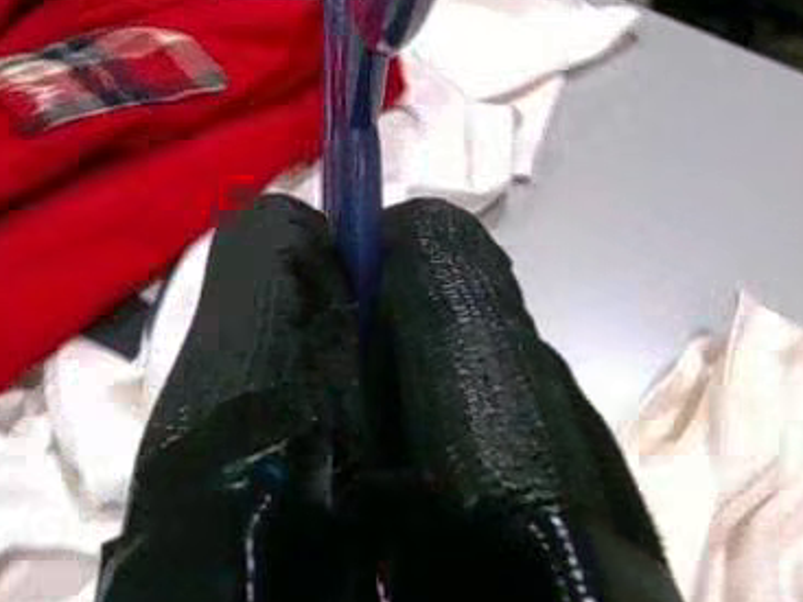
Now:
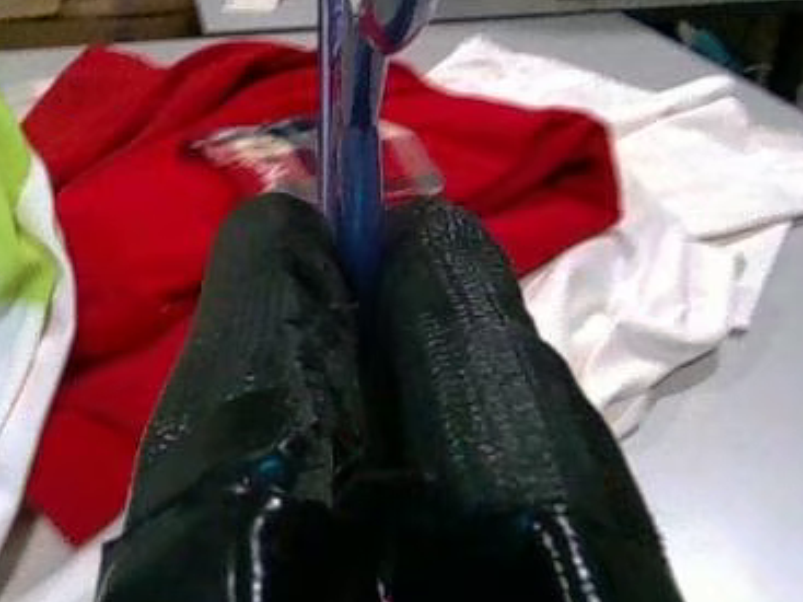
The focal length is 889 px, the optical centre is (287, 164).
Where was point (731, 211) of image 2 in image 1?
[508, 72]
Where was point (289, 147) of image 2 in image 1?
[63, 67]
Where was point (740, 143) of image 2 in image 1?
[513, 10]
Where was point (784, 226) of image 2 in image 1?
[557, 80]
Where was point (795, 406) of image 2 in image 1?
[573, 236]
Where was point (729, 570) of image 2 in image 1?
hidden
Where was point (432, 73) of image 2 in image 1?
out of view
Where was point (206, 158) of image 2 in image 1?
out of view
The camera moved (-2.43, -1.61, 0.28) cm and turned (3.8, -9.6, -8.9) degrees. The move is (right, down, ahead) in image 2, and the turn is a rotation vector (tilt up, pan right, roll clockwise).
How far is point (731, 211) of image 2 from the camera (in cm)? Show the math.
Same point in image 1: (508, 72)
Lens distortion: small
Without the rotation = (508, 72) rotated by (-3.8, 9.6, 8.9) degrees = (681, 177)
Parallax in x = 681 − 731 = -50 px
Pixels from centre = 681 − 287 = 394 px
Depth = (focal length × move right − pixels from centre × move ahead) ÷ parallax = (889 × (-2.43) − 394 × 0.28) ÷ (-50) = (-2160.27 − 110.32) ÷ (-50) = -2270.59 ÷ (-50) = 45.4 cm
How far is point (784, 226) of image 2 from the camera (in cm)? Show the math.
Same point in image 1: (557, 80)
Lens distortion: small
Without the rotation = (557, 80) rotated by (-3.8, 9.6, 8.9) degrees = (735, 193)
Parallax in x = 735 − 784 = -49 px
Pixels from centre = 735 − 287 = 448 px
Depth = (focal length × move right − pixels from centre × move ahead) ÷ parallax = (889 × (-2.43) − 448 × 0.28) ÷ (-49) = (-2160.27 − 125.44) ÷ (-49) = -2285.71 ÷ (-49) = 46.6 cm
